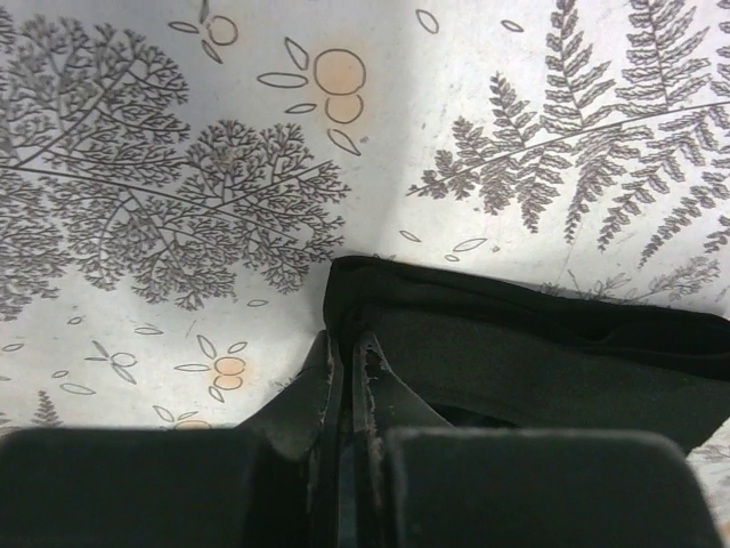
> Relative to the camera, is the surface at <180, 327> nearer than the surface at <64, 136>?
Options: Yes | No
No
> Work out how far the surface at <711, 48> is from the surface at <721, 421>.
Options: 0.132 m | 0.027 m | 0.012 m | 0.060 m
0.132 m
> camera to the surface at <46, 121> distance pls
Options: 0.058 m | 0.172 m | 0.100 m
0.100 m
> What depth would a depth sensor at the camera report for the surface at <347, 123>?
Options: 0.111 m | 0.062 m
0.111 m
